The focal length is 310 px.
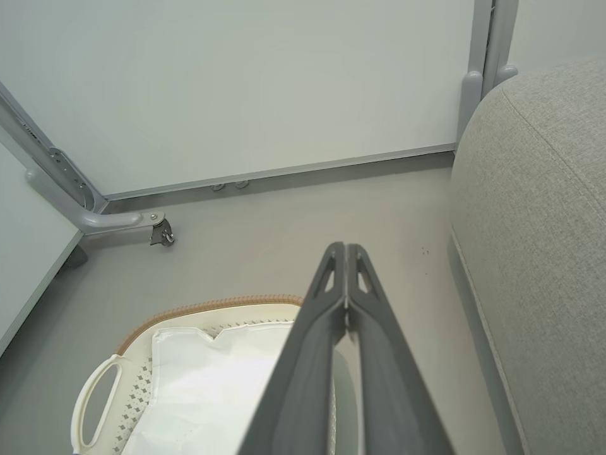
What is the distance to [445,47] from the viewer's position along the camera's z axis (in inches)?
21.80

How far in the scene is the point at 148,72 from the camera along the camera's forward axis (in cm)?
64.0

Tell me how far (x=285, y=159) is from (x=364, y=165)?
0.218 meters

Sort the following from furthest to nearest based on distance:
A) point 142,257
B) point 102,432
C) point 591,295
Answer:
1. point 142,257
2. point 102,432
3. point 591,295

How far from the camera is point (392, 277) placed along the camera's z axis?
57.4cm

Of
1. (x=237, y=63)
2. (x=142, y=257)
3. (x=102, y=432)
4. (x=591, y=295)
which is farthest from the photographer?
(x=142, y=257)

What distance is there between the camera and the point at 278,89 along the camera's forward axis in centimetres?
64.2

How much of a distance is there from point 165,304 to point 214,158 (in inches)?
13.82

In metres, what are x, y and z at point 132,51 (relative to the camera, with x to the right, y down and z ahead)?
(-0.325, -0.336, 0.613)

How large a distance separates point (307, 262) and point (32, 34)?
0.680 m

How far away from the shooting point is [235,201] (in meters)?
0.861

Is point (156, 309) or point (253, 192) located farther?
point (253, 192)

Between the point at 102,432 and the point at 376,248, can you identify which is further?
the point at 376,248

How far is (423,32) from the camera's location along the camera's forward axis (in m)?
0.542

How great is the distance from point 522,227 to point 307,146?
21.31 inches

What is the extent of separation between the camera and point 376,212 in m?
0.701

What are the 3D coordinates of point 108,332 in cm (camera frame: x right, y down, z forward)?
(-39.6, 21.5, 66.8)

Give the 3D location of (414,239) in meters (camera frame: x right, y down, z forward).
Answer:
(0.230, 0.026, 0.621)

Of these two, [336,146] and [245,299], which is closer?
[245,299]

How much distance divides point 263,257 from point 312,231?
123mm

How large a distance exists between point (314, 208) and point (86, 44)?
55.3cm

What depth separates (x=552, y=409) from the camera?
22.5cm

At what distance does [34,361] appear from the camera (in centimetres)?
66.5
